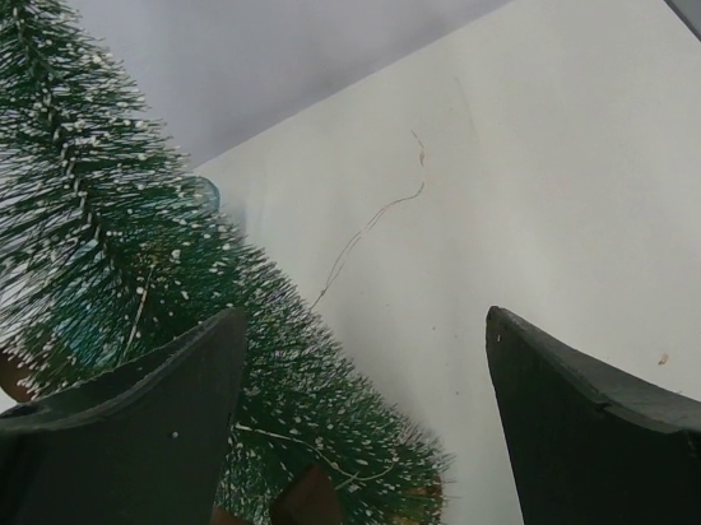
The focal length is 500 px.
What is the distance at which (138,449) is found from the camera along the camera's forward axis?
83 millimetres

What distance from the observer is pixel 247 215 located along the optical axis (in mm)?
663

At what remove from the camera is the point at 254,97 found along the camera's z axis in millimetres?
729

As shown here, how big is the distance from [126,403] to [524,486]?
0.088 metres

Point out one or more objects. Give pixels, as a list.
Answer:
- thin wire (375, 215)

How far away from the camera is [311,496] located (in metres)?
0.202

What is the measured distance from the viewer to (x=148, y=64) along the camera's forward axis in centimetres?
67.8

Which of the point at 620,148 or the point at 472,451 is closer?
the point at 472,451

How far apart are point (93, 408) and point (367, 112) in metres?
0.607

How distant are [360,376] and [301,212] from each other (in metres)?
0.236

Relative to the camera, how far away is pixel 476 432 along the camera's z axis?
1.255 ft

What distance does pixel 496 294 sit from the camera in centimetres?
42.9

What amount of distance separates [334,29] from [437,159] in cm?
25.1

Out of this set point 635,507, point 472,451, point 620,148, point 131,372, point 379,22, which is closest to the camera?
point 635,507

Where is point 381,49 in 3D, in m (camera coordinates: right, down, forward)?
(0.043, -0.291, 0.677)

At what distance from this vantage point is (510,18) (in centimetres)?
59.5

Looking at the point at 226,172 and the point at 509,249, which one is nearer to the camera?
the point at 509,249

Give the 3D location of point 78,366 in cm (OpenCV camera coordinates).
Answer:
(-9.3, 3.6, 17.3)
